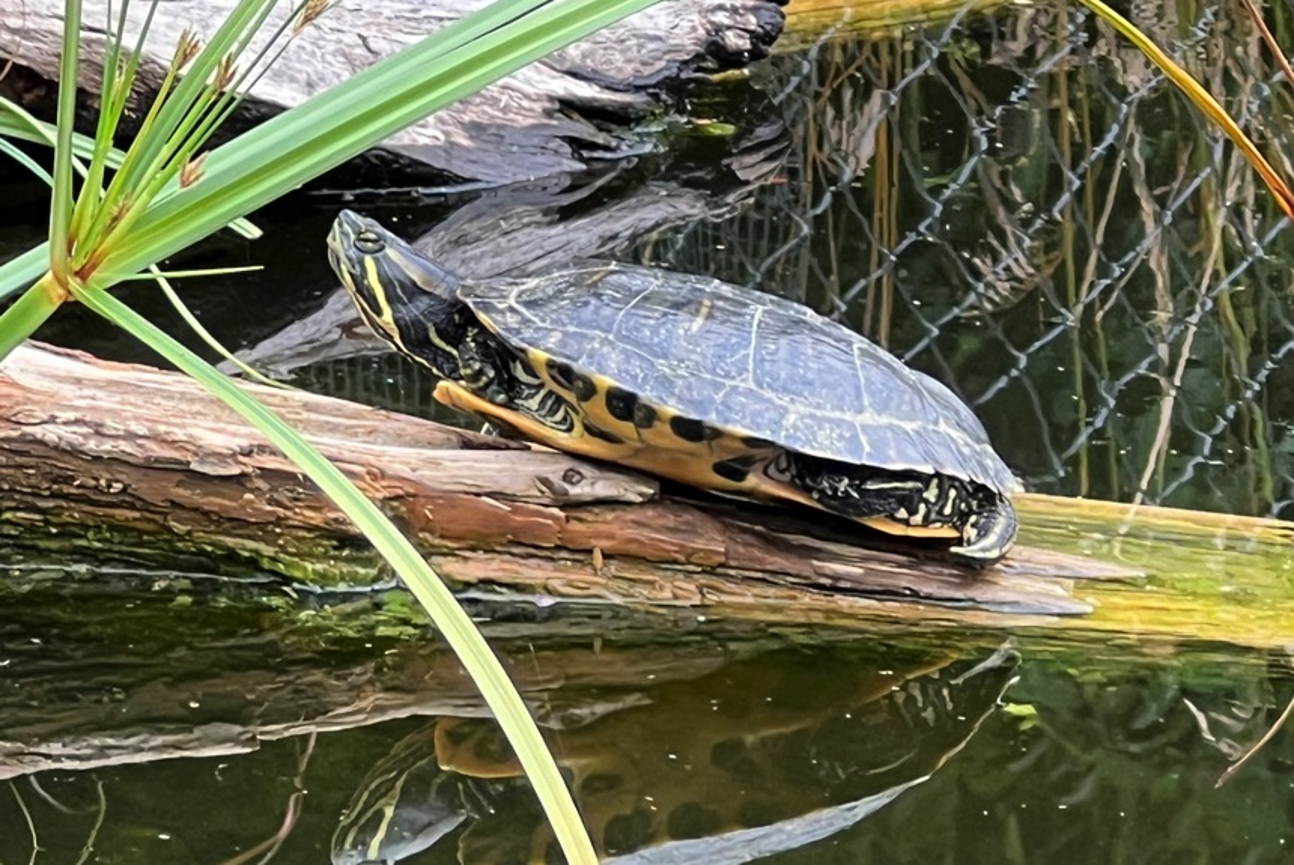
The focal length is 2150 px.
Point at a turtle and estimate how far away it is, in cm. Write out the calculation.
Pixel: (689, 385)
Edges: (334, 265), (1014, 488)
Span in pixels = sqrt((1014 - 334)**2 + (488 - 265)**2) = 716 px
True span ~ 26.0 cm
Depth = focal length * true span / span in pixels = 2150 * 26.0 / 716 = 78.1 cm
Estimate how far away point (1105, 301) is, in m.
1.075
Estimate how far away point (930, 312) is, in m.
1.061
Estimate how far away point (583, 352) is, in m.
0.777
